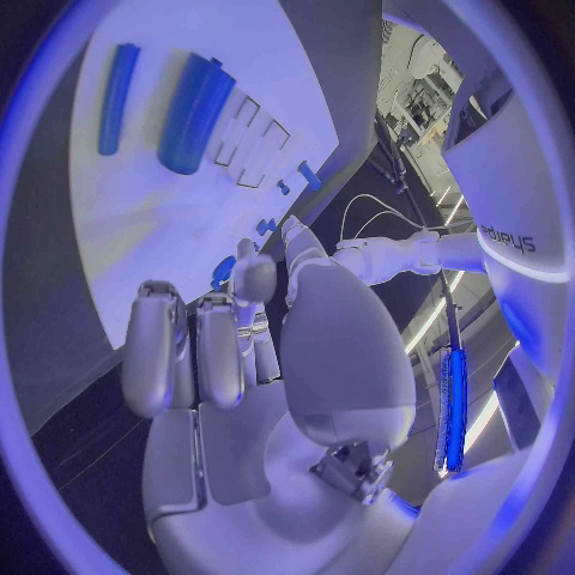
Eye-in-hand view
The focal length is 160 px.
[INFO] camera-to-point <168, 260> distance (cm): 18.0
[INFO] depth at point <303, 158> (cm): 24.4
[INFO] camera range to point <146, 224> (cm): 11.8
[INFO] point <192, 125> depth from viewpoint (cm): 7.0
